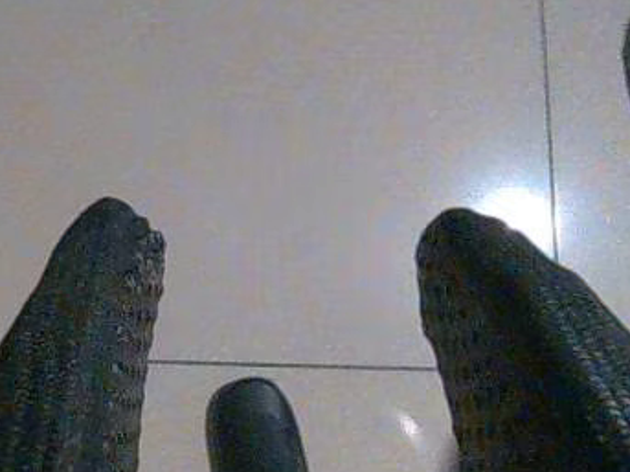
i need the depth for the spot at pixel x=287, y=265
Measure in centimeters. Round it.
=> 65 cm
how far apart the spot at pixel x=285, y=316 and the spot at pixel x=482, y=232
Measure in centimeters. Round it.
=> 55 cm
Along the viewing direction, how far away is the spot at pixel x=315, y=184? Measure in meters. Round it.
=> 0.66 m
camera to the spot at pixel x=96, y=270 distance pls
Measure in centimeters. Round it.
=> 8 cm
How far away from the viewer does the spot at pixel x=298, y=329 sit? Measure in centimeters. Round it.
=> 64 cm
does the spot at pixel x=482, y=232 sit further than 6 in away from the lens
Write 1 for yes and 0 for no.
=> 0
